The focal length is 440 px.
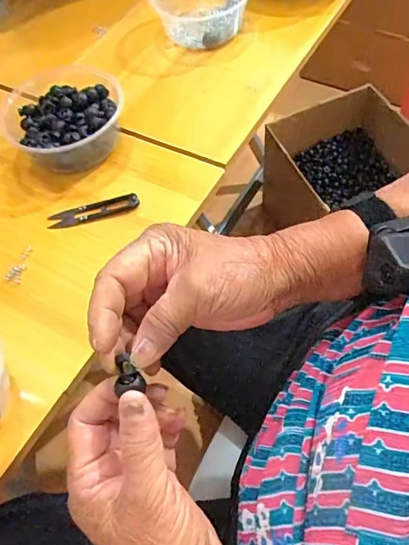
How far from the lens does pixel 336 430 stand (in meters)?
0.223

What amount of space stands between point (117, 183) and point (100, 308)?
1.010ft

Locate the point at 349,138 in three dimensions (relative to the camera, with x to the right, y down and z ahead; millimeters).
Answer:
(318, -295, 983)

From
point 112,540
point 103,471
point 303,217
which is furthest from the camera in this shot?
point 303,217

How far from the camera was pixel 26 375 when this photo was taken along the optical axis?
0.408 meters

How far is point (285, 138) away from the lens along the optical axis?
38.23 inches

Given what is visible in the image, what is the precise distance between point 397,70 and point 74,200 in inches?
44.00

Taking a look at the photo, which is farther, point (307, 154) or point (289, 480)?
point (307, 154)

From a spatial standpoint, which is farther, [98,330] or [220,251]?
[220,251]

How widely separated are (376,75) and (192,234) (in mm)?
1255

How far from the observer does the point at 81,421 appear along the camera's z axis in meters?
0.254

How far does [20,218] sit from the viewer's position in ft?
1.644

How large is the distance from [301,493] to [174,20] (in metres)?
0.613

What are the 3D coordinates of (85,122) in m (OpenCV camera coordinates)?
(-0.134, -0.169, 0.509)

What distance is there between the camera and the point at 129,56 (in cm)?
64.3

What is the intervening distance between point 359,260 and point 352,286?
0.066 feet

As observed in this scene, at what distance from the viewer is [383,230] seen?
260 millimetres

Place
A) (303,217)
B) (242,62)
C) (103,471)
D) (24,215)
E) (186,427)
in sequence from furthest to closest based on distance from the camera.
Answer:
(303,217) > (186,427) > (242,62) > (24,215) > (103,471)

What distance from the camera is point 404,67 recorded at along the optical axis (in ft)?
4.060

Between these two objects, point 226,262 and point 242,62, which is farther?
point 242,62

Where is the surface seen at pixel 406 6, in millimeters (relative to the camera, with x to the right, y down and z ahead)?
(486, -638, 1086)

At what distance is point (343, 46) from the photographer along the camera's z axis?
1206 mm

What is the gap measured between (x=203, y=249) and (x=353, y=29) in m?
1.136
